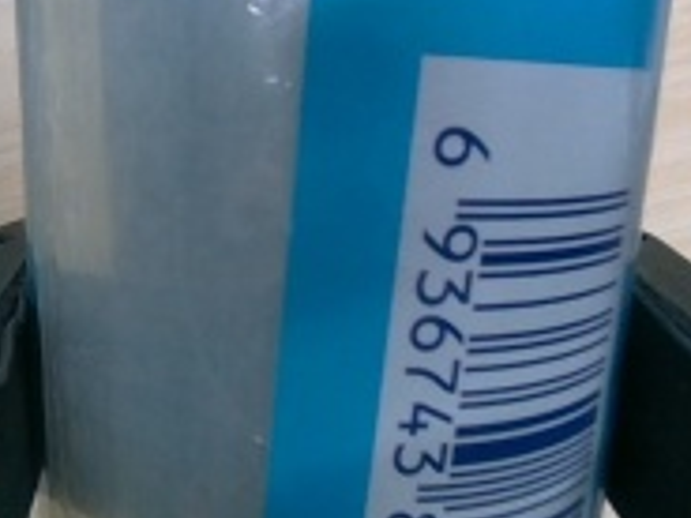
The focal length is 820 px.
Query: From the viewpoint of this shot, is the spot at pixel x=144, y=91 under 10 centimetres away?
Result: Yes.
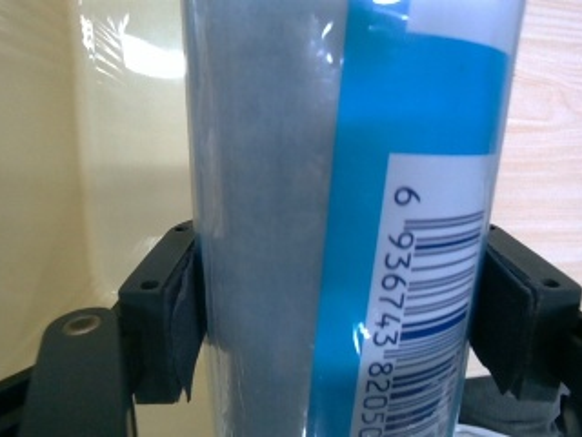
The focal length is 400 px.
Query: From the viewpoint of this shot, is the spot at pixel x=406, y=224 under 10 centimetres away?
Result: Yes.
